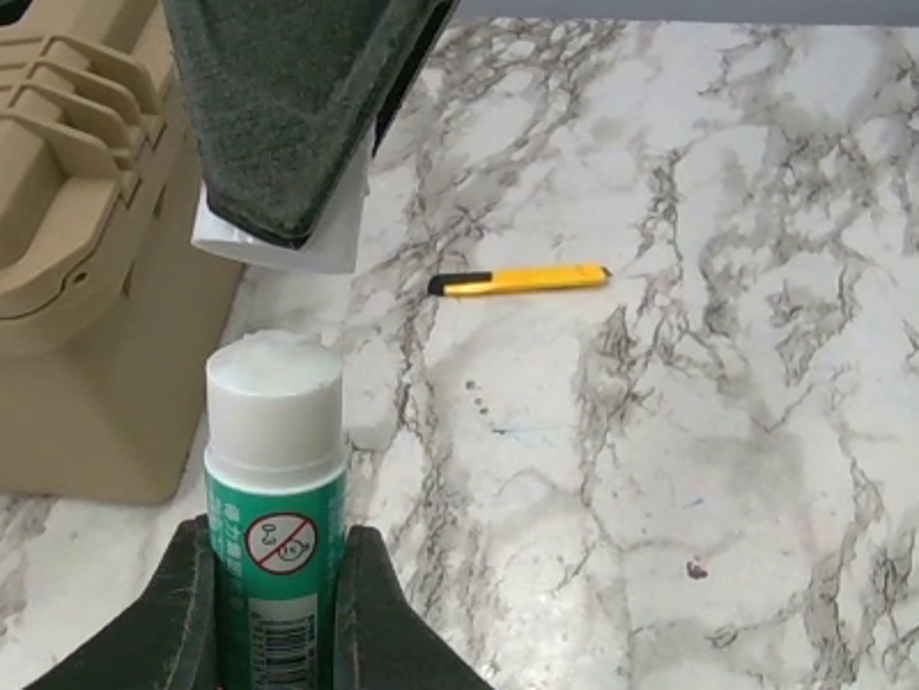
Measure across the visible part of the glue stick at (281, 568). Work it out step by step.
Actual size: about 1.6 cm
Opposite edges: (224, 568), (338, 568)
Size in pixels = 338 - 224 = 114 px
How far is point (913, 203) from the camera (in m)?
0.516
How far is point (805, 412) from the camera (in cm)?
44.9
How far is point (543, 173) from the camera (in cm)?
59.9
